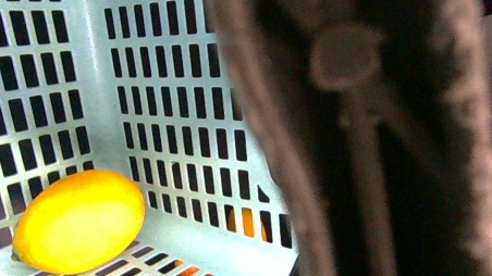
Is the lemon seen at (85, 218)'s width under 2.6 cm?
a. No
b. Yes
a

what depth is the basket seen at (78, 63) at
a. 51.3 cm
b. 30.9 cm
b

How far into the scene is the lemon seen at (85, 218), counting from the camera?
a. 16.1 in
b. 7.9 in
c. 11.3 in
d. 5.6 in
c

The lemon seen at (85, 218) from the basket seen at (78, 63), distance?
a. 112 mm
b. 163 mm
a

